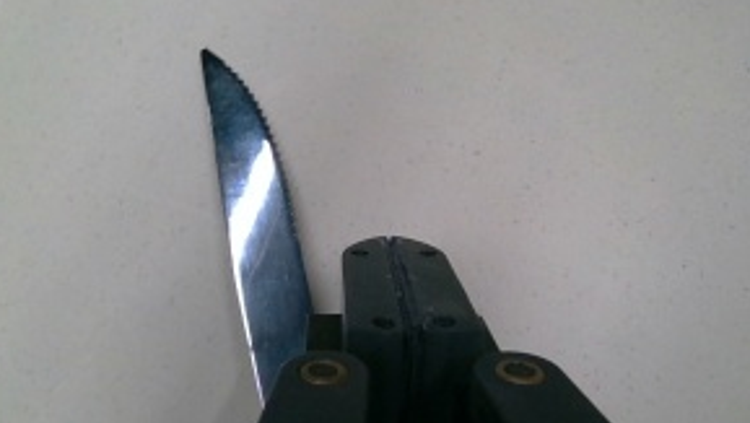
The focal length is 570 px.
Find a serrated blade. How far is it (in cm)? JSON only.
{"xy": [255, 208], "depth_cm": 12.9}
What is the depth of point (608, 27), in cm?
14.2
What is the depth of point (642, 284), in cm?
12.7
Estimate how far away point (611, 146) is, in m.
0.14
